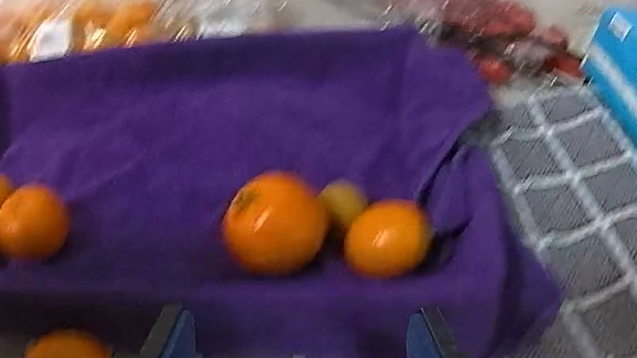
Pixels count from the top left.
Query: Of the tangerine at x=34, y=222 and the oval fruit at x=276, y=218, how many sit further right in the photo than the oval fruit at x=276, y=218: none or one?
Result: none
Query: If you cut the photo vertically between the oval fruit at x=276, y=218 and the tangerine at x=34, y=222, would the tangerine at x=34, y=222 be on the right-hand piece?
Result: no
